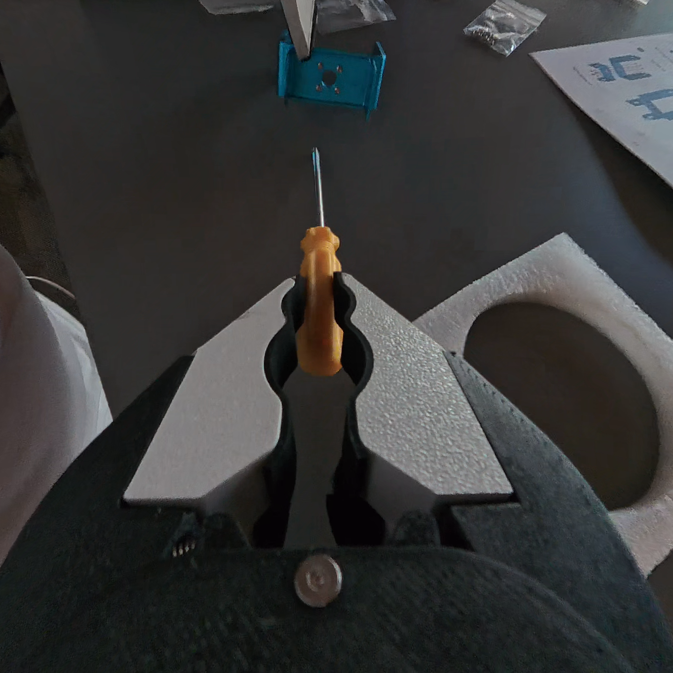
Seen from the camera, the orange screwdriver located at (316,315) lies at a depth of 5.5 inches.
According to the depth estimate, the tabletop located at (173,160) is 7.9 inches from the camera.
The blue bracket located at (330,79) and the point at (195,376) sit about 7.0 inches from each other.
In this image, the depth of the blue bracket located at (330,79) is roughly 7.5 inches.
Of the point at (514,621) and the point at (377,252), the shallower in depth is the point at (514,621).
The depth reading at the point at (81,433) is 7.5 inches.
